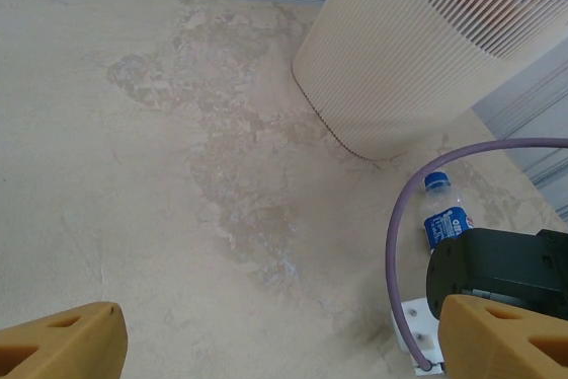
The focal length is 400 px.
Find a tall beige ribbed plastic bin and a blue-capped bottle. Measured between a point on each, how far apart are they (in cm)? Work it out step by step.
Tall beige ribbed plastic bin: pixel (413, 36), depth ≈ 39.5 cm
Blue-capped bottle: pixel (447, 219), depth ≈ 46.4 cm
Difference across the image ≈ 20.2 cm
Depth difference = 46.4 − 39.5 = 6.9 cm
Straight-line distance = √(difference across the image² + depth difference²) = √(20.2² + 6.9²) = 21.3 cm
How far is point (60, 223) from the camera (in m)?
0.307
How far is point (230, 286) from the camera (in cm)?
34.2
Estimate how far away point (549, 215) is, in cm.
67.7
